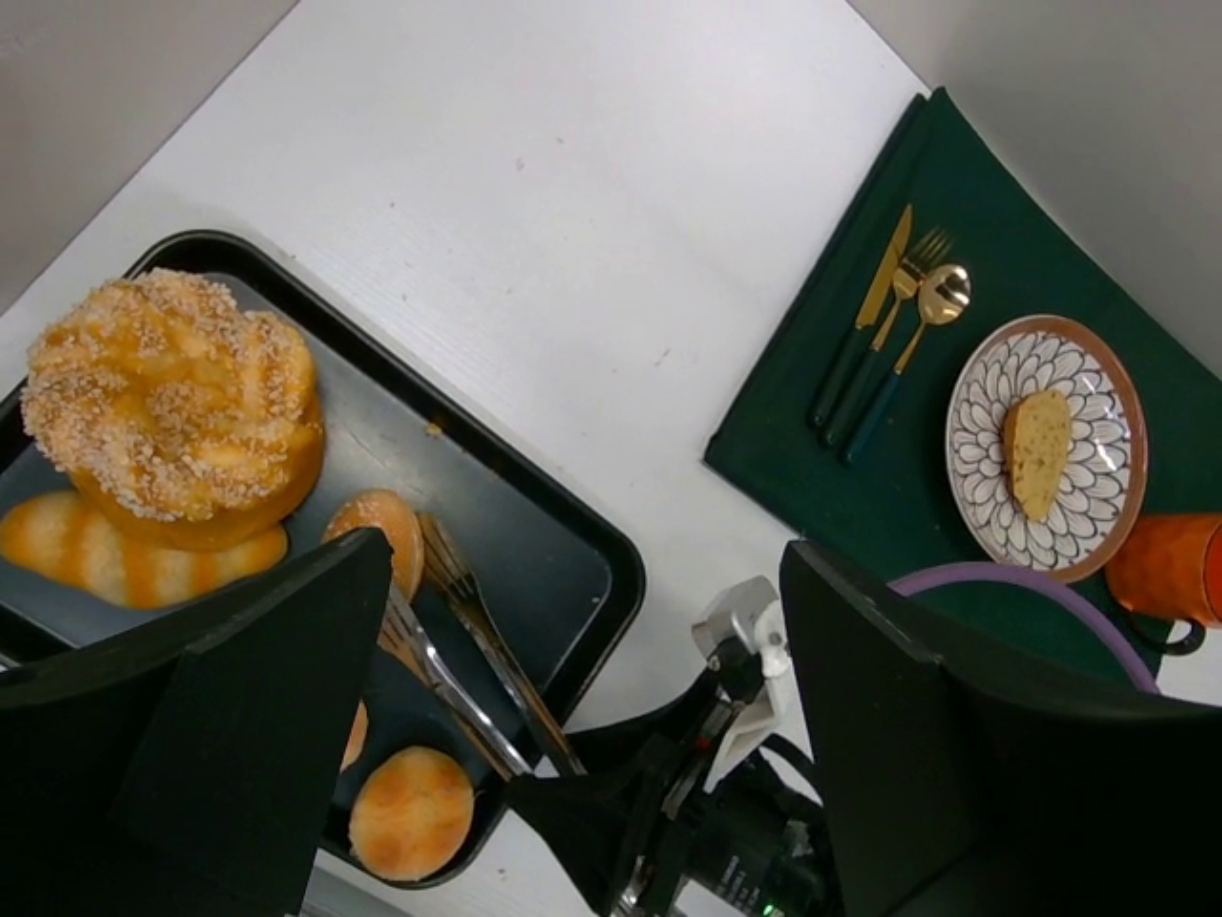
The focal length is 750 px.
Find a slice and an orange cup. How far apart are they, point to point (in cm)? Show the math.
Slice: pixel (1037, 421), depth ≈ 56.6 cm
Orange cup: pixel (1165, 574), depth ≈ 57.5 cm
Difference in the image plane ≈ 15.8 cm
Depth difference = 57.5 − 56.6 = 0.9 cm
Distance = √(difference in the image plane² + depth difference²) = √(15.8² + 0.9²) = 15.8 cm
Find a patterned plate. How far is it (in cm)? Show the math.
Position in the image: (1037, 352)
Edge pixels: (1047, 316), (1047, 572)
Apparent size = 572 − 316 = 256 px
Real size ≈ 19.8 cm
Distance = focal length × real size ÷ apparent size = 750 × 19.8 ÷ 256 = 58.0 cm
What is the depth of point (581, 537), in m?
0.483
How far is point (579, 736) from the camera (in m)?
0.406
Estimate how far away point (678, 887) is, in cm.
31.6
